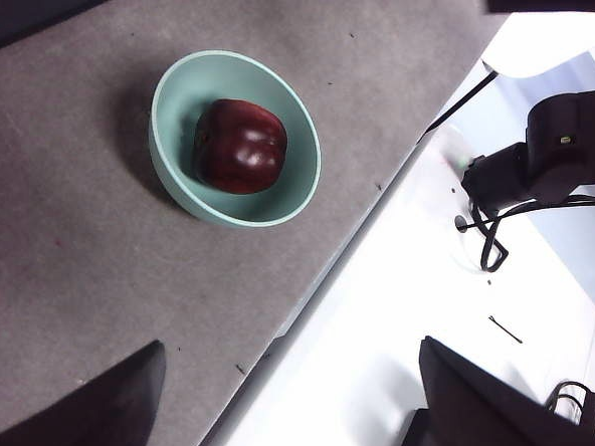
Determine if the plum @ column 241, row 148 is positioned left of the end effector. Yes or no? Yes.
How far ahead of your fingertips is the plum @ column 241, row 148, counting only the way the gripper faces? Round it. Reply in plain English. The plum @ column 241, row 148 lies ahead of the gripper tips, along the gripper axis, by 19 cm.
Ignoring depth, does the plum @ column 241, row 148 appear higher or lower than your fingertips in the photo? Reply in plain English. In the photo, the plum @ column 241, row 148 appears higher than the fingertips.
